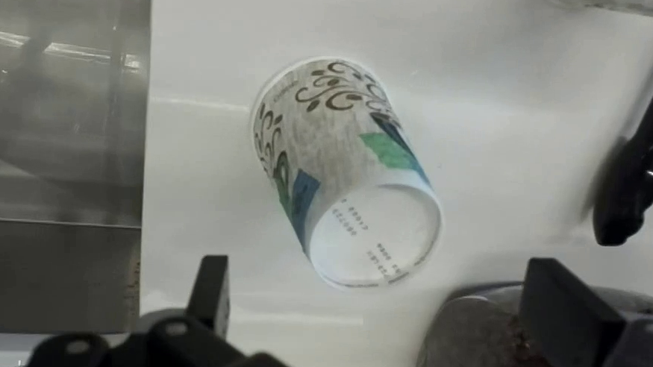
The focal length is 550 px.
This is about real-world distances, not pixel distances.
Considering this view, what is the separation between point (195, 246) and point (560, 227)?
0.262m

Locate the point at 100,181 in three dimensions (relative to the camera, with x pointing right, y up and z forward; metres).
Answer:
(-0.217, 0.002, 0.507)

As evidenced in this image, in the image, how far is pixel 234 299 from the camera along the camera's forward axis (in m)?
0.382

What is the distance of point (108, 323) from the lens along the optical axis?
0.392m

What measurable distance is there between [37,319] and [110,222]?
0.153 metres

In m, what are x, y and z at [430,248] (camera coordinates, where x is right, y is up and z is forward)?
(0.046, -0.030, 0.252)

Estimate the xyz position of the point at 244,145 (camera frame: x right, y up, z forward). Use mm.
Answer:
(-49, 22, 325)

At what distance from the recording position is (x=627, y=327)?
123mm

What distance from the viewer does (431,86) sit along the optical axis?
0.332 meters

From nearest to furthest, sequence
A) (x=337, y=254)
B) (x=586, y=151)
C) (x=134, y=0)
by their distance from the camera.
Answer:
(x=337, y=254)
(x=586, y=151)
(x=134, y=0)

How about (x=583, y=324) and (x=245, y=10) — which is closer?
(x=583, y=324)

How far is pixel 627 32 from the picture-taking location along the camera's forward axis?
0.344 meters

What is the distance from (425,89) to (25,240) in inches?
15.23

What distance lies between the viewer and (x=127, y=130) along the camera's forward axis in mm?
493

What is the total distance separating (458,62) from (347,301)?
0.185m

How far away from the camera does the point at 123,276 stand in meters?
0.468

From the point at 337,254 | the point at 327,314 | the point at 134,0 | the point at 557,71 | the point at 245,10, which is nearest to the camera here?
the point at 337,254

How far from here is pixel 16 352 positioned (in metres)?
0.366

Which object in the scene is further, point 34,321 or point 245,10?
point 34,321

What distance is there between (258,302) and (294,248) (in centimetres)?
5.2

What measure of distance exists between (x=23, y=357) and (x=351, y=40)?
314 millimetres

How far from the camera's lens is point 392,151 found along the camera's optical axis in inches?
9.52

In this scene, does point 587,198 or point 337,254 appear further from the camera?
point 587,198
